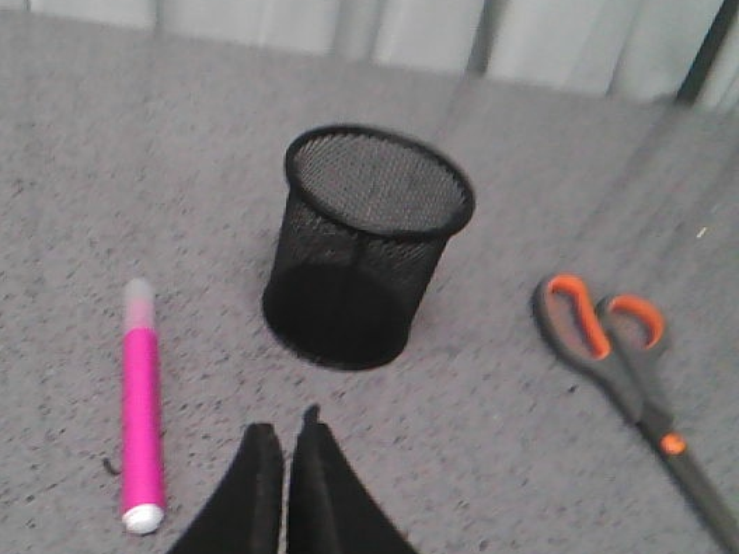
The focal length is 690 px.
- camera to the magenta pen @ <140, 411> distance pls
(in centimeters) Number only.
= 29.6
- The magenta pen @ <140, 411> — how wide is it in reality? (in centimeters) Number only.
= 1.6
